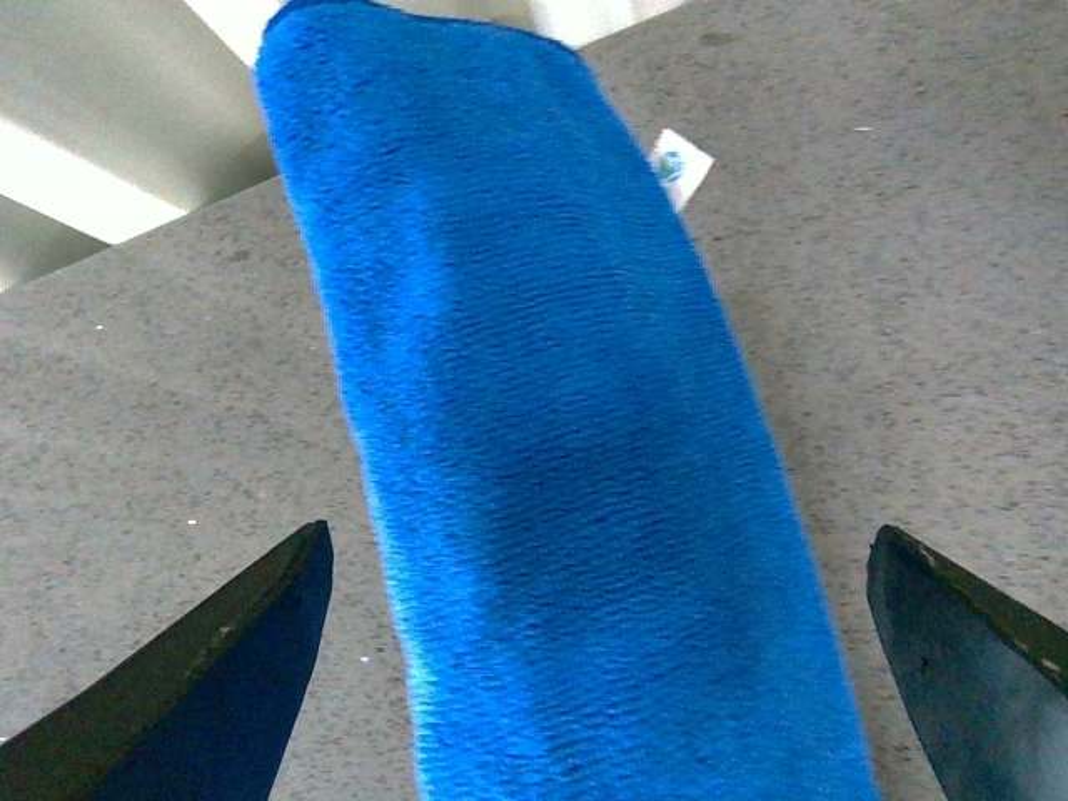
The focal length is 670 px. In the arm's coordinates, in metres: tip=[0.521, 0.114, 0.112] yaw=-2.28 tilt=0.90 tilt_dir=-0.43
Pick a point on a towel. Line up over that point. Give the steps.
Towel: at (551, 449)
Where the gripper would land: (633, 572)
Gap right in the picture ≈ -0.016 m
Gap up in the picture ≈ 0.025 m
Picture right, in the arm's axes = (cos(yaw), sin(yaw)) = (cos(-2.28), sin(-2.28)) = (-0.651, -0.759)
Picture up, in the arm's axes = (-sin(yaw), cos(yaw)) = (0.759, -0.651)
Move = gap right × picture right + gap up × picture up = -0.016 × (-0.651, -0.759) + 0.025 × (0.759, -0.651) = (0.029, -0.004) m
Target = tip + move = (0.521, 0.114) + (0.029, -0.004) = (0.550, 0.110) m
Distance to move = √(0.029² + (-0.004)²) = 0.029 m
Lined up before moving (within 0.02 m)? 0.029 ≥ 0.02, so no
